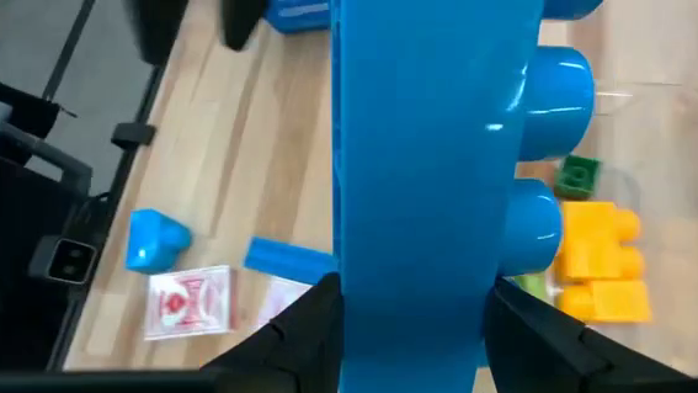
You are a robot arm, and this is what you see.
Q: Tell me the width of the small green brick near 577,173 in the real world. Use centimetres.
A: I'd say 3.3 cm.
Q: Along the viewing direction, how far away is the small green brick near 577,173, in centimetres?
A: Somewhere near 35.0 cm.
